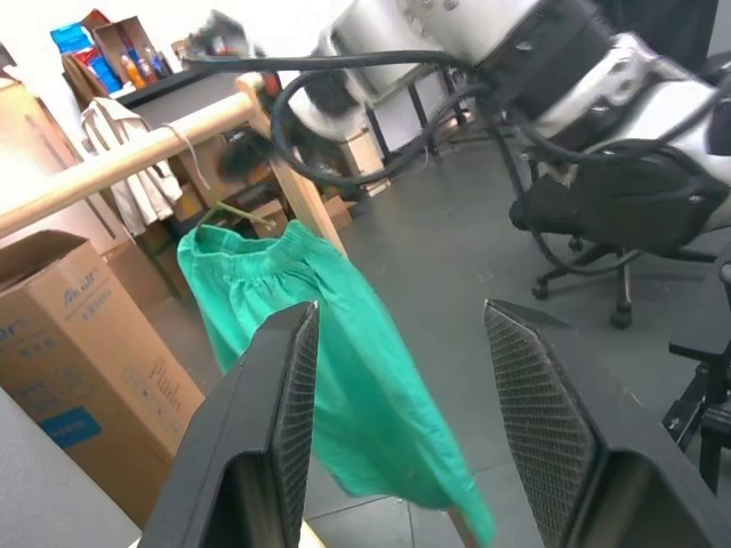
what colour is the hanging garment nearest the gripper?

It's a bright teal green.

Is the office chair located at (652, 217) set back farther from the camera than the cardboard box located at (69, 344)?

No

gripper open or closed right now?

Open, jaws apart.

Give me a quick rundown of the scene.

It's a tilted view of an indoor workspace with a garment on a hanger and a wooden rack in front of the gripper. Part of a robot arm with dark cables crosses the top right, with office chairs on that side. Cardboard boxes and a cluttered table are on the left.

